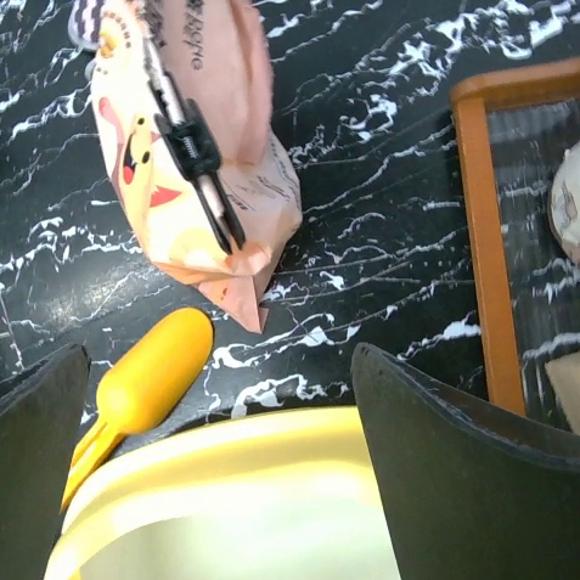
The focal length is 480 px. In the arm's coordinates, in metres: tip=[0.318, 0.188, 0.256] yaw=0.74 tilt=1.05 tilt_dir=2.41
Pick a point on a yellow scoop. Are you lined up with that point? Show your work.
Yellow scoop: pixel (147, 382)
Going straight down, the gripper lands at: (279, 370)
Gap right in the image ≈ -0.100 m
Gap up in the image ≈ -0.009 m
Image right, in the arm's axes = (cos(yaw), sin(yaw)) = (cos(0.74), sin(0.74)) = (0.738, 0.674)
Image up, in the arm's axes = (-sin(yaw), cos(yaw)) = (-0.674, 0.738)
Move = gap right × image right + gap up × image up = -0.100 × (0.738, 0.674) + (-0.009) × (-0.674, 0.738) = (-0.068, -0.074) m
Goal = tip + move = (0.318, 0.188) + (-0.068, -0.074) = (0.250, 0.114) m
Distance to move = √((-0.068)² + (-0.074)²) = 0.100 m
Lined up (within 0.02 m)? 0.100 ≥ 0.02, so no
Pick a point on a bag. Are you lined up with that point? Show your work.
Bag: pixel (218, 66)
Going straight down, the gripper lands at: (279, 370)
Gap right in the image ≈ -0.024 m
Gap up in the image ≈ 0.189 m
Image right, in the arm's axes = (cos(yaw), sin(yaw)) = (cos(0.74), sin(0.74)) = (0.738, 0.674)
Image up, in the arm's axes = (-sin(yaw), cos(yaw)) = (-0.674, 0.738)
Move = gap right × image right + gap up × image up = -0.024 × (0.738, 0.674) + 0.189 × (-0.674, 0.738) = (-0.145, 0.123) m
Goal = tip + move = (0.318, 0.188) + (-0.145, 0.123) = (0.173, 0.311) m
Distance to move = √((-0.145)² + 0.123²) = 0.190 m
Lined up (within 0.02 m)? 0.190 ≥ 0.02, so no
